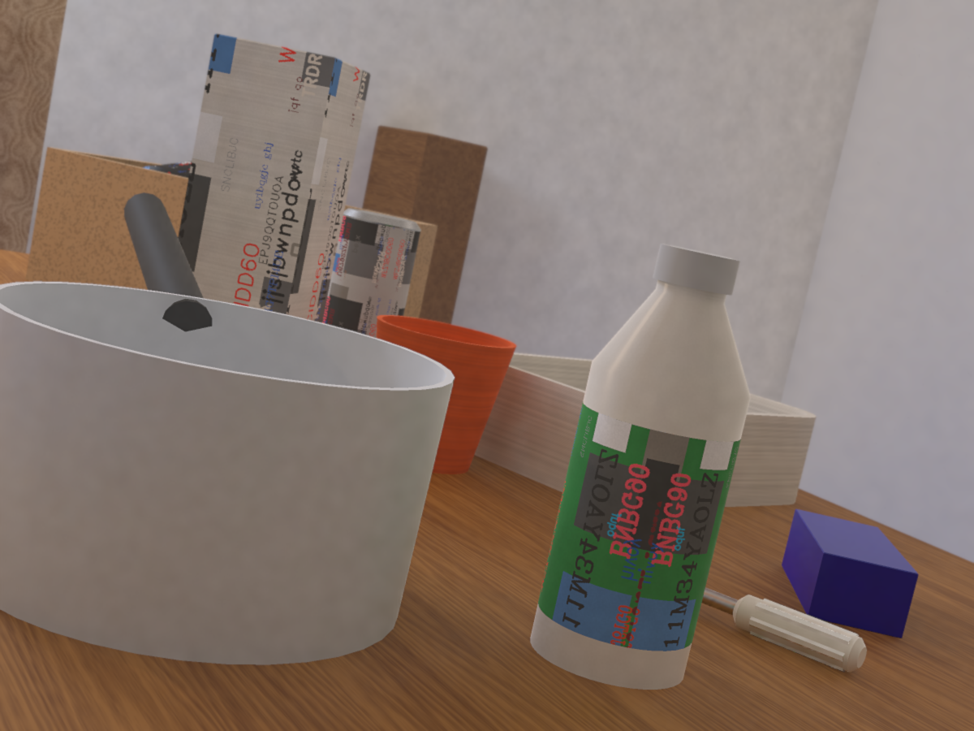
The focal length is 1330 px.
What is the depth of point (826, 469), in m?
3.871
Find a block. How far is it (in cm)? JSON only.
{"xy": [848, 573], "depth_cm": 62.6}
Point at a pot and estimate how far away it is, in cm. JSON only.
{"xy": [205, 467], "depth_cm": 41.4}
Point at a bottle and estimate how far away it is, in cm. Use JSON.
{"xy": [647, 483], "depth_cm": 47.5}
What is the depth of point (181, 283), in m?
0.583
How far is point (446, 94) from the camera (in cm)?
335.4
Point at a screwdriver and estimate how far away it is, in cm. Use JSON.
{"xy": [792, 630], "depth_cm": 56.7}
